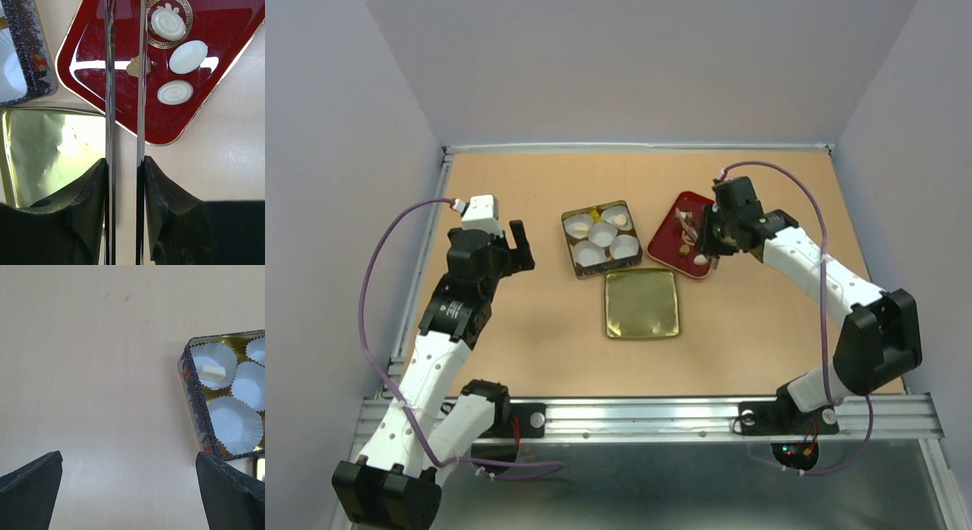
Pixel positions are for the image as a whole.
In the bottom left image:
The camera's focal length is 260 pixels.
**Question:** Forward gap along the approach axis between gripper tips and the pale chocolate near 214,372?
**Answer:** The pale chocolate near 214,372 is 0.214 m ahead.

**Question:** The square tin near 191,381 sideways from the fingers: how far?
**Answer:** About 0.078 m to the right, I think.

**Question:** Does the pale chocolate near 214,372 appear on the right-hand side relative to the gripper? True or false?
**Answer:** true

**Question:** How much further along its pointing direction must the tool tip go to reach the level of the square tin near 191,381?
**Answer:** Roughly 0.192 m ahead of the tips.

